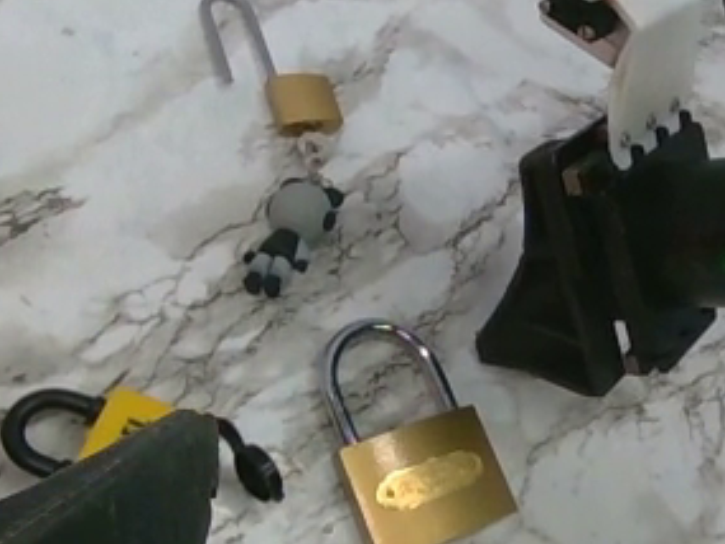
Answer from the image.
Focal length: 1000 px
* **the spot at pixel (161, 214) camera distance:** 43.2 cm.
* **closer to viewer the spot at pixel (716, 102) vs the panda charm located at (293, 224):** The panda charm located at (293, 224).
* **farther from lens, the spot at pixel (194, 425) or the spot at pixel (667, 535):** The spot at pixel (667, 535).
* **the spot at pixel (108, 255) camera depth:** 41.6 cm.
